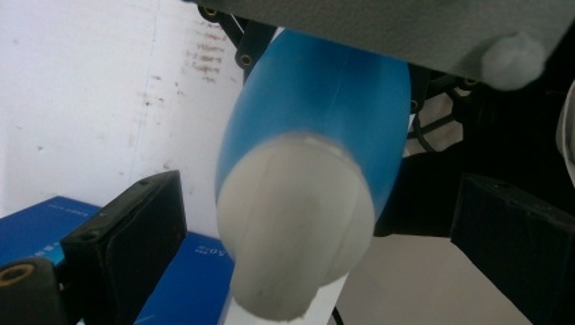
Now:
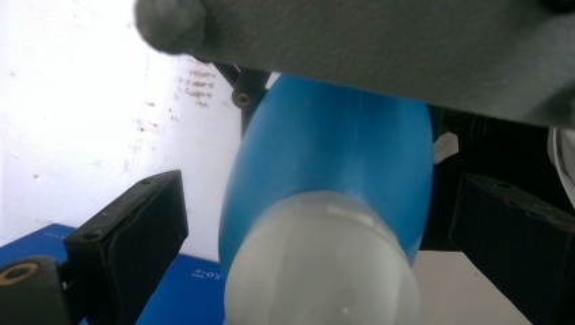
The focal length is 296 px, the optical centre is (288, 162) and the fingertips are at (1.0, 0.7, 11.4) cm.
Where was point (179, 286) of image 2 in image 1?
[185, 265]
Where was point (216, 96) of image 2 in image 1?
[224, 72]
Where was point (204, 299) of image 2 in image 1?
[208, 278]
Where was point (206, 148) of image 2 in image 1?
[212, 125]
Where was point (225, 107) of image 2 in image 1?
[233, 83]
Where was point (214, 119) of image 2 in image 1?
[221, 96]
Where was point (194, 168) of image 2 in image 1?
[199, 144]
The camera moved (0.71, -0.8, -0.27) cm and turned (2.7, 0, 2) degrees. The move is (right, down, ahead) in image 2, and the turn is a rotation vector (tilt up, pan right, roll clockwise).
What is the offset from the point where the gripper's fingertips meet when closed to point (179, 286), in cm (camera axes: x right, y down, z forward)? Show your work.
Same point in image 1: (185, 265)
Lens distortion: small
Corrected for the turn = (185, 265) rotated by (-2.7, 0, -2) degrees = (187, 285)
Parallax in x = 187 - 179 = 8 px, too small to triangulate
Depth ~ 31.6 cm
Right of the camera = (x - centre x) * depth / focal length = (179 - 288) * 31.6 / 296 = -11.6 cm
Down from the camera = (y - centre y) * depth / focal length = (286 - 162) * 31.6 / 296 = 13.2 cm
Offset = (right, down, depth) - fingertips = (-11.6, 13.2, 31.6) - (1.0, 0.7, 11.4) = (-12.6, 12.5, 20.2) cm
Between the fingers? no
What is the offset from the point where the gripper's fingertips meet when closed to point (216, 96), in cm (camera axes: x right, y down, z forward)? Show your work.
Same point in image 1: (224, 72)
Lens distortion: small
Corrected for the turn = (224, 72) rotated by (-2.7, 0, -2) degrees = (222, 89)
Parallax in y = 89 - 96 = -7 px, too small to triangulate
Depth ~ 33.4 cm
Right of the camera = (x - centre x) * depth / focal length = (216 - 288) * 33.4 / 296 = -8.1 cm
Down from the camera = (y - centre y) * depth / focal length = (96 - 162) * 33.4 / 296 = -7.4 cm
Offset = (right, down, depth) - fingertips = (-8.1, -7.4, 33.4) - (1.0, 0.7, 11.4) = (-9.1, -8.1, 22.0) cm
Between the fingers? no
